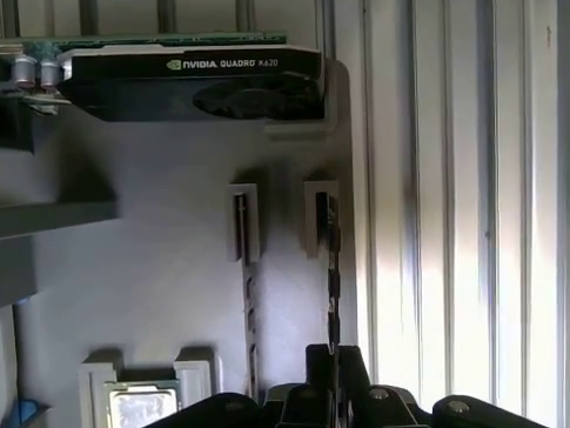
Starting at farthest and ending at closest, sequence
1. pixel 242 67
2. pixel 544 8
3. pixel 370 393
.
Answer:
pixel 544 8, pixel 242 67, pixel 370 393

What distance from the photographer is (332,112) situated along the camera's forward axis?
225 millimetres

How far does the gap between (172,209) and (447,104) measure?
5.72 inches

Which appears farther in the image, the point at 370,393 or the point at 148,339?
the point at 148,339

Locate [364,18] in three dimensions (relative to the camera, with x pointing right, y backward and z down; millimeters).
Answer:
(39, -225, -95)

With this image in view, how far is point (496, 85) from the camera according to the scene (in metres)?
0.225

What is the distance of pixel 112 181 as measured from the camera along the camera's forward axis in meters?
0.230

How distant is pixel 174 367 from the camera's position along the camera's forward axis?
23.6 centimetres

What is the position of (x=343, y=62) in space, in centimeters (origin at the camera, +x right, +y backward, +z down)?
(2.9, -22.6, -7.4)

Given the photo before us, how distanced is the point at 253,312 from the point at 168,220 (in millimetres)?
62

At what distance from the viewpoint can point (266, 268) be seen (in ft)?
0.757

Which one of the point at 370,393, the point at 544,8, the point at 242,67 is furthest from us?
the point at 544,8

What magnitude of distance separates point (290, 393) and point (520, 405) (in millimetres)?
182

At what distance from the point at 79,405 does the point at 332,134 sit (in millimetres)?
188

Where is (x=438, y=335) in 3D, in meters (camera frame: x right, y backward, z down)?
(0.079, -0.236, 0.063)

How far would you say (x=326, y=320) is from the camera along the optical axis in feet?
0.762

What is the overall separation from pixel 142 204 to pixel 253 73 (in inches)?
4.16

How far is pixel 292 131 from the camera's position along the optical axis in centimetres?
22.5

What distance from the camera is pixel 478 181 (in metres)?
0.229

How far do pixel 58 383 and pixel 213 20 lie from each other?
199 millimetres

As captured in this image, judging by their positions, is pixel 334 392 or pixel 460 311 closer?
pixel 334 392

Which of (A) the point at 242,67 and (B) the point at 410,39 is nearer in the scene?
(A) the point at 242,67

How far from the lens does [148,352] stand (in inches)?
9.31
